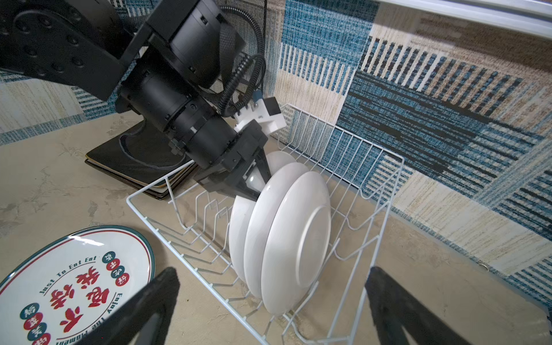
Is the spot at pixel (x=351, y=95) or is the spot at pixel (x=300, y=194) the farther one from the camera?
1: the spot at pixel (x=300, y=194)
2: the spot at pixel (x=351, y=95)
2: the spot at pixel (x=351, y=95)

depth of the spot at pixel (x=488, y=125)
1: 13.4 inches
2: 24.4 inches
1: 13.4 inches

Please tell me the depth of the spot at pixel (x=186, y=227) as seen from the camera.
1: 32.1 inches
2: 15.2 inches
2: 15.2 inches

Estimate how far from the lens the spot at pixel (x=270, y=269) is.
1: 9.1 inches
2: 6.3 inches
1: 9.1 inches

